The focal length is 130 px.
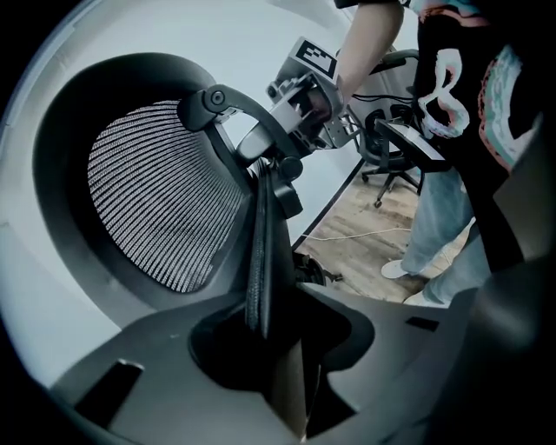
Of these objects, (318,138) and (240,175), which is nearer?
(240,175)

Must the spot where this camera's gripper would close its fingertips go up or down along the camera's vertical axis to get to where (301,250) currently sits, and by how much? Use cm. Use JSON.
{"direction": "down", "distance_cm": 22.6}

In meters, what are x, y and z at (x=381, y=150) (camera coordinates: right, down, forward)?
(0.642, -0.432, 0.623)

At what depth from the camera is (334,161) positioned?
112.3 centimetres

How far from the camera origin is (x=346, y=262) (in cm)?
87.7

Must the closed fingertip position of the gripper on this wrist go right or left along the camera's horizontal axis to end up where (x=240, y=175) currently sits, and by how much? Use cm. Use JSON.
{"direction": "left", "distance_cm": 5.0}

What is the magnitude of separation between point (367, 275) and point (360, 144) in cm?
87.7

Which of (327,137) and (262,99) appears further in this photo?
(262,99)

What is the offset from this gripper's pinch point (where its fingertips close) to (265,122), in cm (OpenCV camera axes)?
(-2.0, -15.3, 0.5)

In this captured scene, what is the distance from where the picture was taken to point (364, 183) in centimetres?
114.9

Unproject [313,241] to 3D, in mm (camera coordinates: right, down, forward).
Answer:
(328, 188, 1171)

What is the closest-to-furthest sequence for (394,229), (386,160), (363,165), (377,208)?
1. (386,160)
2. (394,229)
3. (377,208)
4. (363,165)

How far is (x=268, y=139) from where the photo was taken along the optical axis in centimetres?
12.6

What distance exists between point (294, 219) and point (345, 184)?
2.244ft

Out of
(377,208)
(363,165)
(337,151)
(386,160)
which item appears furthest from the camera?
(363,165)

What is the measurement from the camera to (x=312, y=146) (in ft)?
0.673

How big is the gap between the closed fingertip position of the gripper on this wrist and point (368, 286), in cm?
89.6

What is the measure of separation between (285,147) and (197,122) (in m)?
0.098

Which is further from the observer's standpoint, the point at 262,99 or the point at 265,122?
the point at 262,99

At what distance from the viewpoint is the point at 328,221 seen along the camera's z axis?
1.187 m

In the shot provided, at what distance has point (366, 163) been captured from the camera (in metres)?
1.286

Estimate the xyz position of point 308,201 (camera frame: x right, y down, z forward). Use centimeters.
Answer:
(27.8, -17.3, 113.3)

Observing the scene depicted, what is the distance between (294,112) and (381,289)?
970 mm

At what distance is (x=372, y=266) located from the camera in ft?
2.436

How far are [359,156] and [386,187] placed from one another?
0.595 metres

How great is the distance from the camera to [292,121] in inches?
5.21

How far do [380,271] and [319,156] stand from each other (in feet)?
3.272
